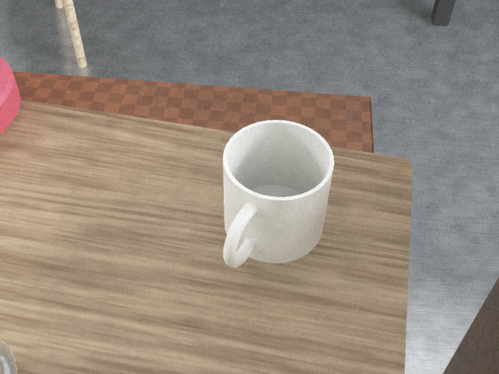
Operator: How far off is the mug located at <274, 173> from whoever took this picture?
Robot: about 21.7 inches
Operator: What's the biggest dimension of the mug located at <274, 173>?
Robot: about 4.6 inches
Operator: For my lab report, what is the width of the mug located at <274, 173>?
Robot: about 3.2 inches
